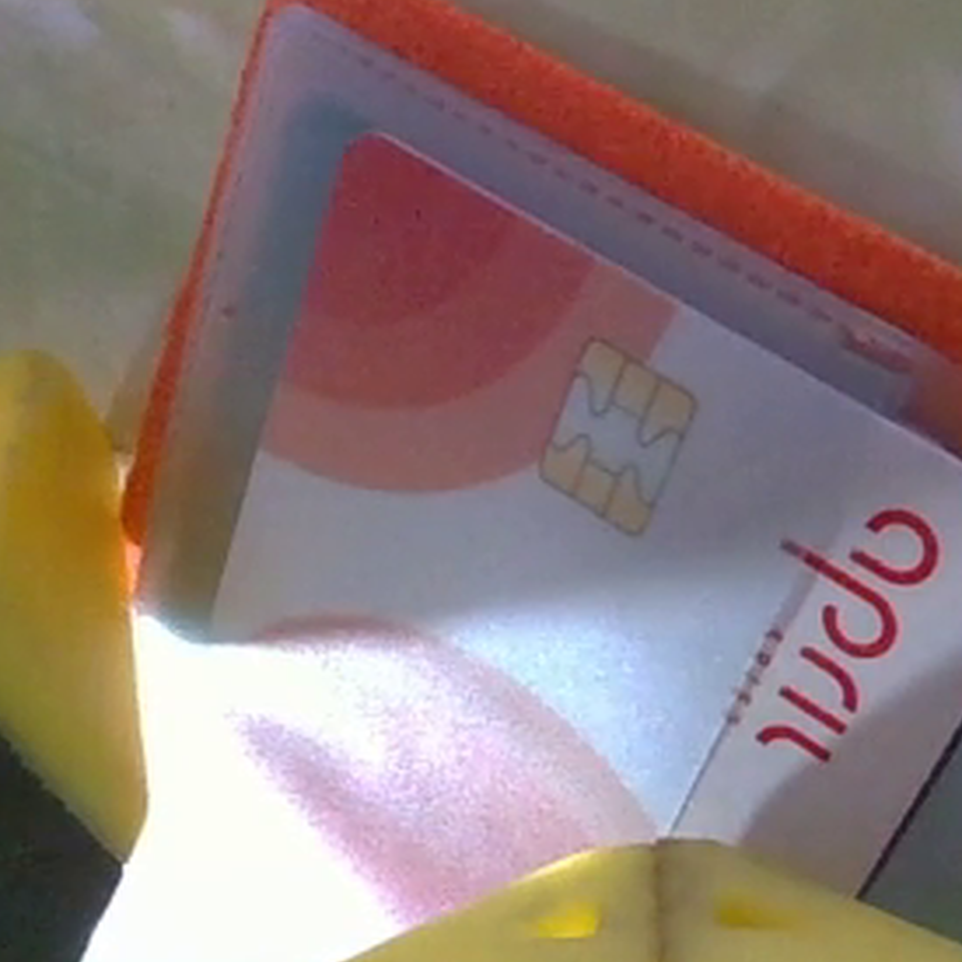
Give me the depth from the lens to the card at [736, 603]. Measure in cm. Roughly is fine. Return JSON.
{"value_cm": 9}
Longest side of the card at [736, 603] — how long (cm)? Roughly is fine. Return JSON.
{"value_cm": 6}
